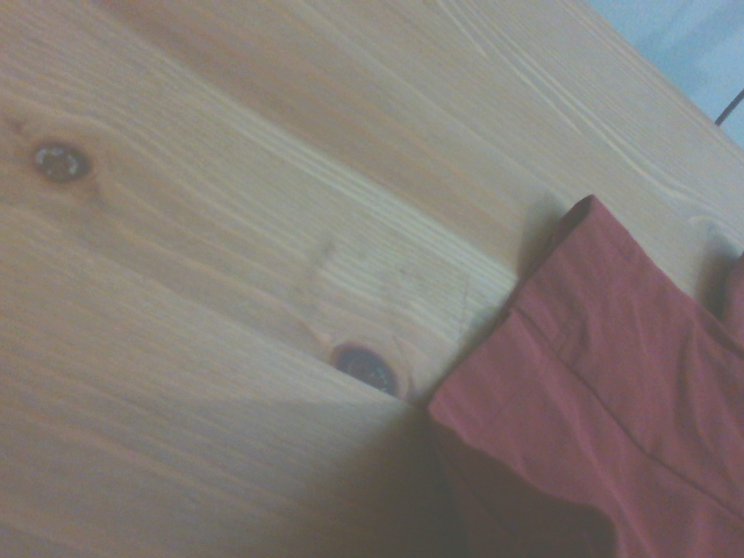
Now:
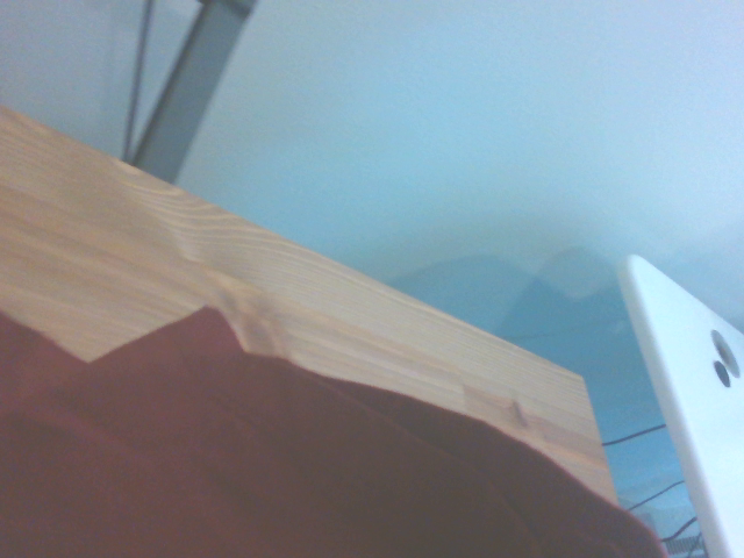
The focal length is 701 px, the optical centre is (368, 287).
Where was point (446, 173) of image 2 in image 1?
out of view
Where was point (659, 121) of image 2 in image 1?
out of view
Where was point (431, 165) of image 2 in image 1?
out of view
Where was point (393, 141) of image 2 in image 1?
out of view
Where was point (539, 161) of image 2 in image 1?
out of view
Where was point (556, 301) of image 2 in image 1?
out of view
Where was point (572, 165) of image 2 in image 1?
out of view
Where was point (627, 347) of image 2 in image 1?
out of view
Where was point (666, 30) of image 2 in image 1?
out of view
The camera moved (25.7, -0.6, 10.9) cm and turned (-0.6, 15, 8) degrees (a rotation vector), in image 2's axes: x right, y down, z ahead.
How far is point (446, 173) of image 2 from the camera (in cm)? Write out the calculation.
Same point in image 1: out of view, so can't triangulate
Depth by eye ~ 67.4 cm
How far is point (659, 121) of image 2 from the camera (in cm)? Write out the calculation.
Same point in image 1: out of view, so can't triangulate
Depth by eye ~ 64.4 cm
